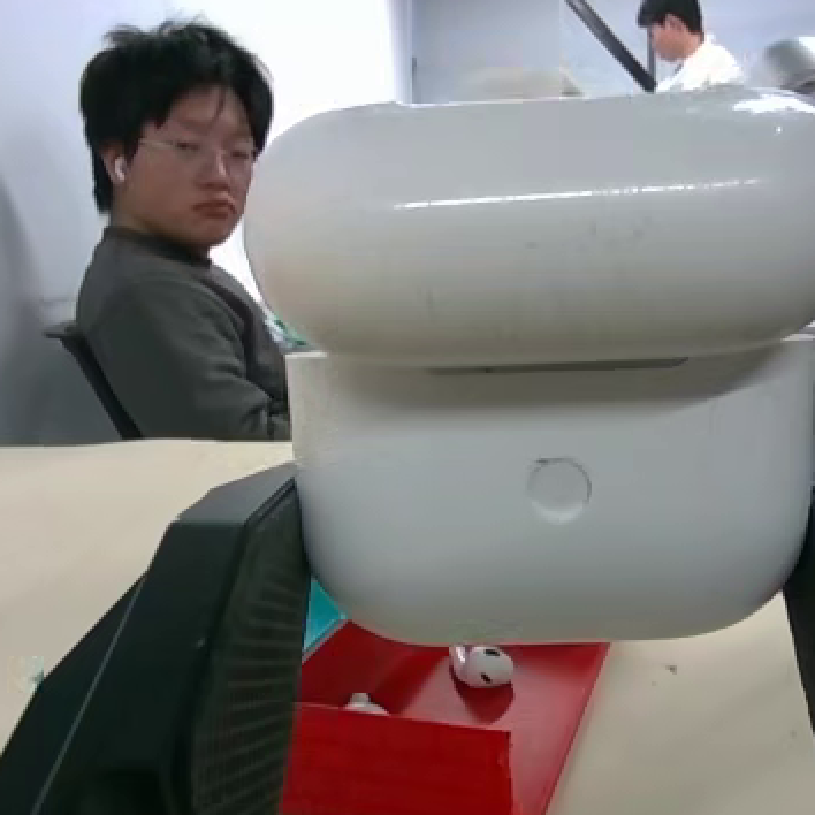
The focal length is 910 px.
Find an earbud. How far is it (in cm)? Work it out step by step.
Location: (482, 666)
Endpoints: (452, 666), (512, 666)
Apparent size = 512 - 452 = 60 px
True size ~ 2.1 cm
Distance = focal length * true size / apparent size = 910 * 2.1 / 60 = 31.9 cm
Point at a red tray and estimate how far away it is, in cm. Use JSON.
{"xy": [456, 767], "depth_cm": 23.2}
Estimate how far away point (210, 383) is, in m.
0.93
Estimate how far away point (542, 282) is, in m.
0.07
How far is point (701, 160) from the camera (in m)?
0.07
